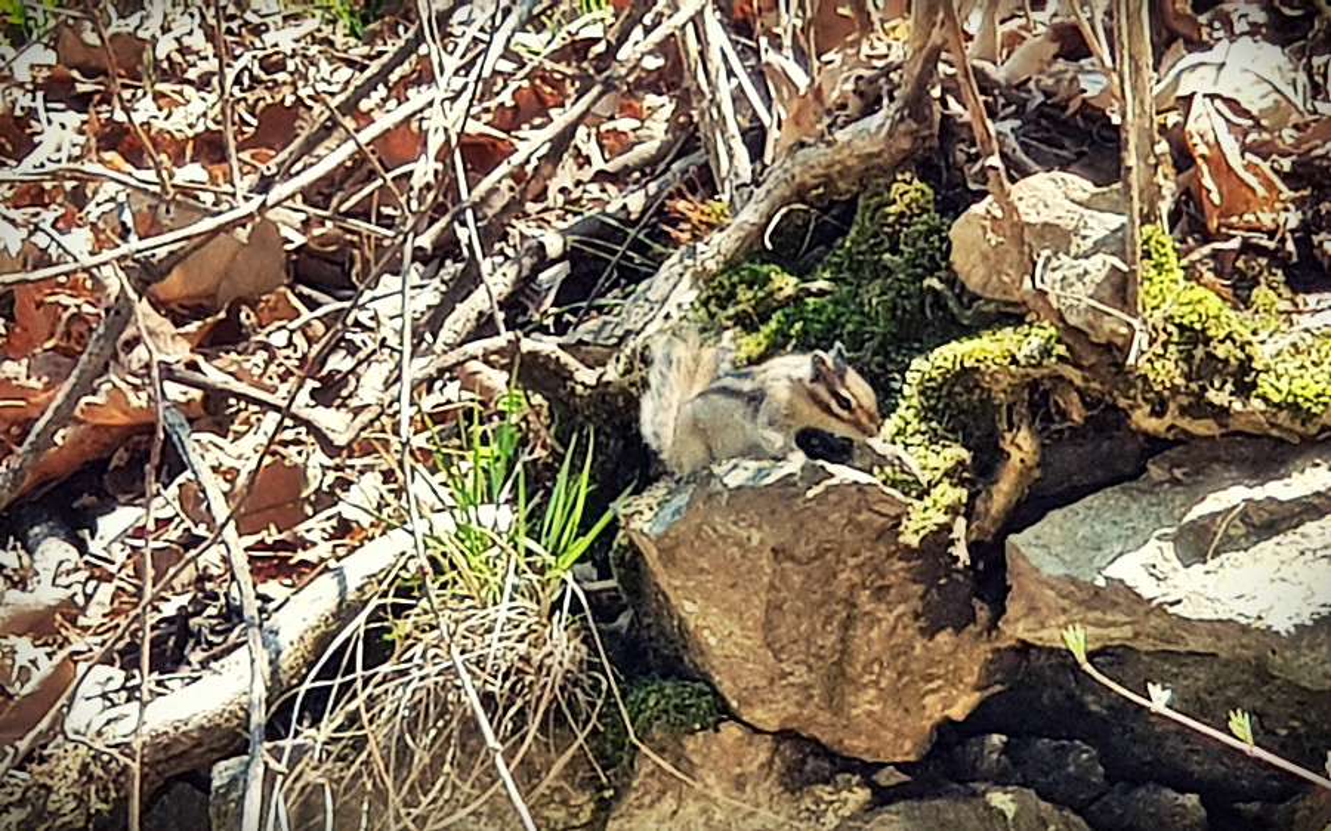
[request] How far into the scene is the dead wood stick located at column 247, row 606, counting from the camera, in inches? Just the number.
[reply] 39.6
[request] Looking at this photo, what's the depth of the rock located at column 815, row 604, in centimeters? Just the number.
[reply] 94.7
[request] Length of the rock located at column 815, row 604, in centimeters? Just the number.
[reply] 21.0
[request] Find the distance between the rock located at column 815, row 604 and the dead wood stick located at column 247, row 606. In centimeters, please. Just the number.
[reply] 32.5
